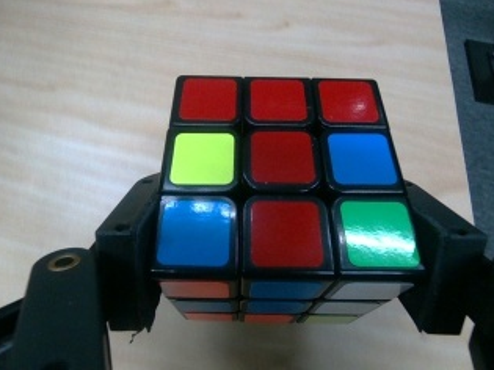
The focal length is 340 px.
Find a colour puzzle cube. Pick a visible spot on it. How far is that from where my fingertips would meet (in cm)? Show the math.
Where the fingertips would meet: pixel (264, 201), depth ≈ 11.2 cm
Colour puzzle cube: pixel (286, 240), depth ≈ 6.7 cm
Ahead = object depth - fingertip depth = 6.7 - 11.2 = -4.5 cm
Right of the fingertips ≈ 0.1 cm
Down from the fingertips ≈ 0.5 cm
Total distance = sqrt(ahead^2 + right^2 + down^2) = sqrt((-4.5)^2 + 0.1^2 + 0.5^2) = 4.5 cm
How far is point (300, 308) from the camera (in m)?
0.08
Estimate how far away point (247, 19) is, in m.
0.23
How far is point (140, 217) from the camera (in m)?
0.07
